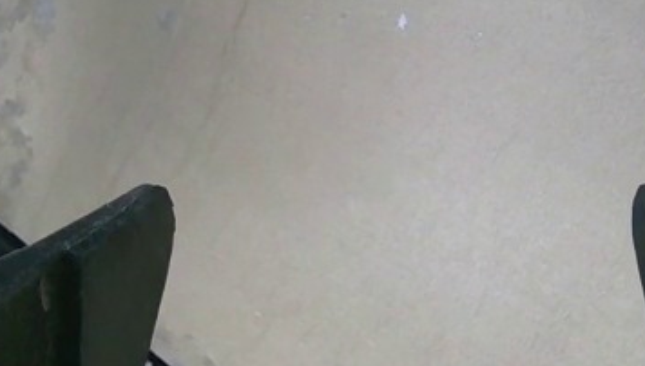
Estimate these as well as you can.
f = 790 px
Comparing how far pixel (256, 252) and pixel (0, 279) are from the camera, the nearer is pixel (0, 279).
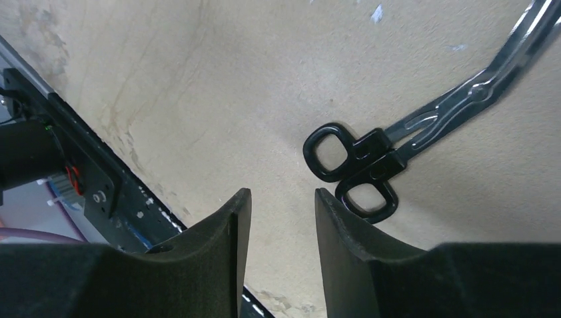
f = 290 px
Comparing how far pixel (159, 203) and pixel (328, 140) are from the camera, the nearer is pixel (328, 140).
